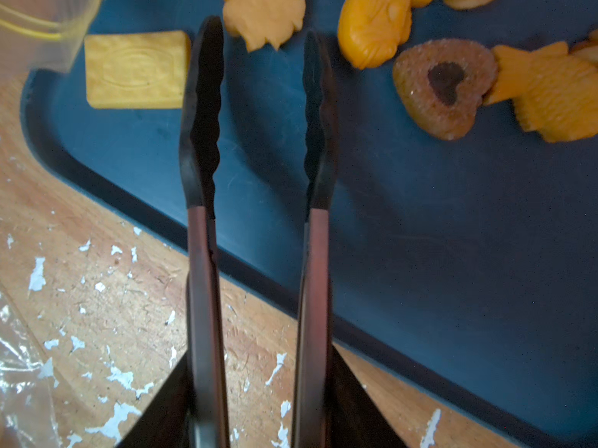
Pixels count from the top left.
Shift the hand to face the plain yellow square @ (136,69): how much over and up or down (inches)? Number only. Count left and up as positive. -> [+2.6, +3.5]
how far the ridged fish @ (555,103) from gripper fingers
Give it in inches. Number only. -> 7.3
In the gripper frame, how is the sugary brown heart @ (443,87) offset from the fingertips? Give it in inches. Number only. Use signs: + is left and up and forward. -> [-3.7, +3.2, +3.4]
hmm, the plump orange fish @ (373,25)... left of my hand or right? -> right
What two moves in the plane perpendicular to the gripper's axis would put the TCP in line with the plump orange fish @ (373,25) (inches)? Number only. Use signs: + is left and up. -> [-2.2, +4.3]
